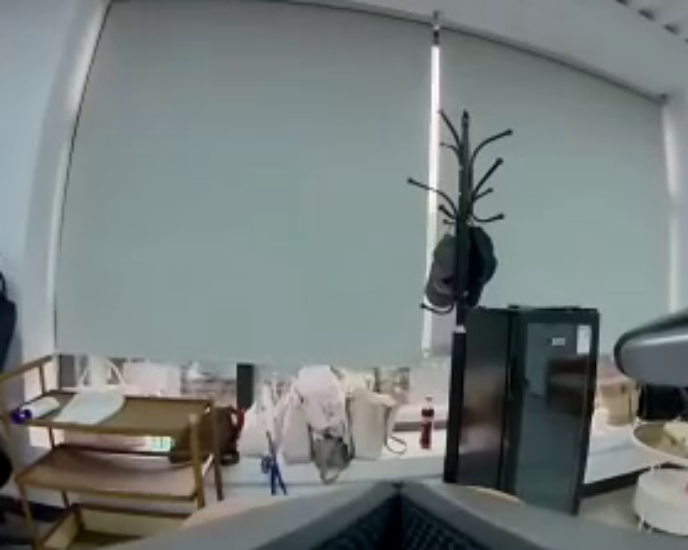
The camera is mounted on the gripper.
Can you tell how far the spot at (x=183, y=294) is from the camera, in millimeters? Roughly 1672 mm.
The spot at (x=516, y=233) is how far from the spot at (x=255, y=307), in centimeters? Close to 138.0 cm.
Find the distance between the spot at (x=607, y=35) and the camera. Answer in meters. The spot at (x=607, y=35) sits about 1.749 m away.
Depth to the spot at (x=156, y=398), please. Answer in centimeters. I'd estimate 130.0 cm.
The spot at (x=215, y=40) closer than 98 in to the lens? Yes.
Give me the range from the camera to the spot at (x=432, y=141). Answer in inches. Maybe 72.2 in.
